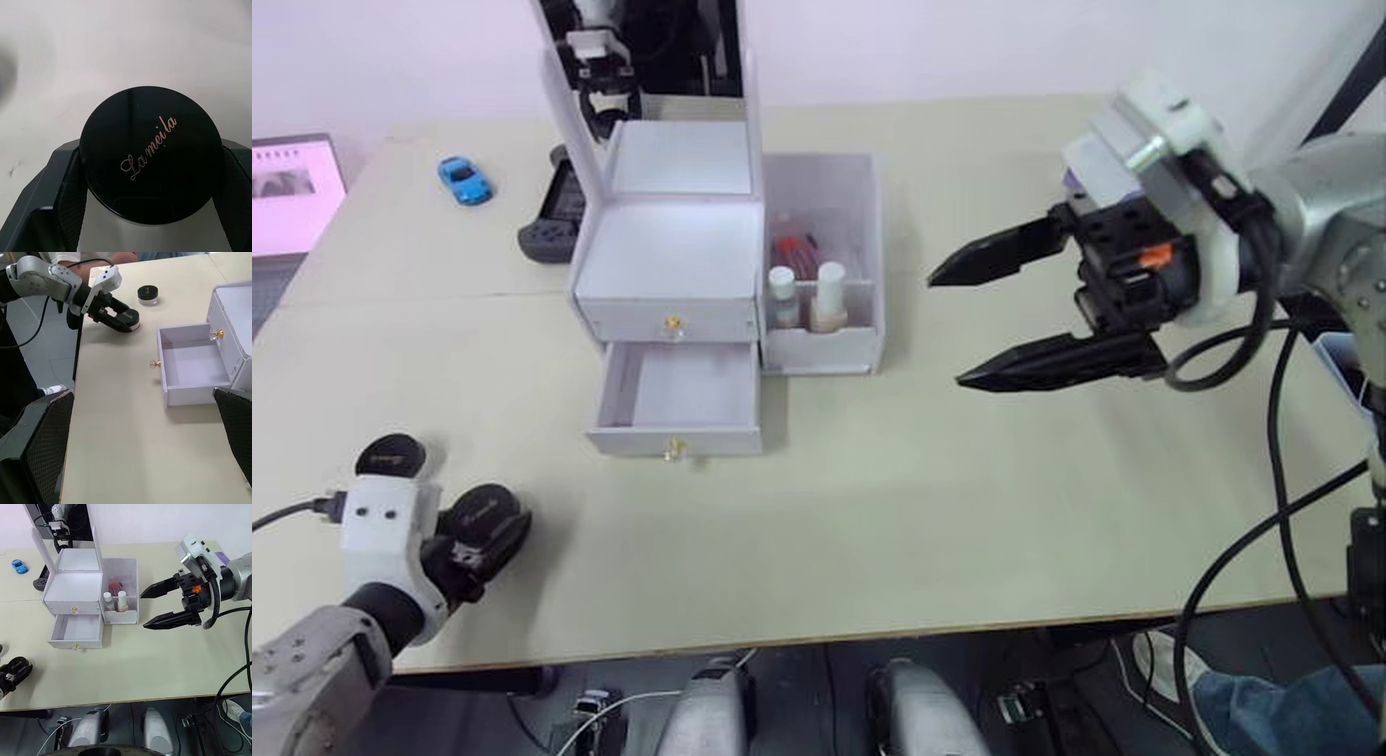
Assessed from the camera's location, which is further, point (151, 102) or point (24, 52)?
point (24, 52)

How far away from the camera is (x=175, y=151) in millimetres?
75

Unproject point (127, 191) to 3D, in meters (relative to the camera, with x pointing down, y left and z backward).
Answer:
(0.022, 0.000, -0.070)

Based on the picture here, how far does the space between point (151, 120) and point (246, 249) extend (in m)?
0.050

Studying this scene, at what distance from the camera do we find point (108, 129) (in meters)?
0.077

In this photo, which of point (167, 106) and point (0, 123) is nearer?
point (167, 106)

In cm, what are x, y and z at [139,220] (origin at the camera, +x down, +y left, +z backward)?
(3.0, -0.4, -6.8)

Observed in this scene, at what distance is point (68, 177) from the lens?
64 millimetres

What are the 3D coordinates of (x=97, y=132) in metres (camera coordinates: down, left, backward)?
(0.002, 0.010, -0.077)

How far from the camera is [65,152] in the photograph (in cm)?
7.4

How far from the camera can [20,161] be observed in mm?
111

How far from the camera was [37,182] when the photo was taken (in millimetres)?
63

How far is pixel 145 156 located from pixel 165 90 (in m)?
0.028

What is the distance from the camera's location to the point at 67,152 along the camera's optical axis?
0.074m

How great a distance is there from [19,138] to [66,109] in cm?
3.0

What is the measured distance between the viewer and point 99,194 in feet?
0.229

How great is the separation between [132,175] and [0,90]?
10.9 cm

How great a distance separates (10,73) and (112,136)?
0.332ft

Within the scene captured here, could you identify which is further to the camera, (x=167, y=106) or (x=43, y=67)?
(x=43, y=67)

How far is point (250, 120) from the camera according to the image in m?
0.118

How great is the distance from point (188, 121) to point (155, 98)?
15 mm
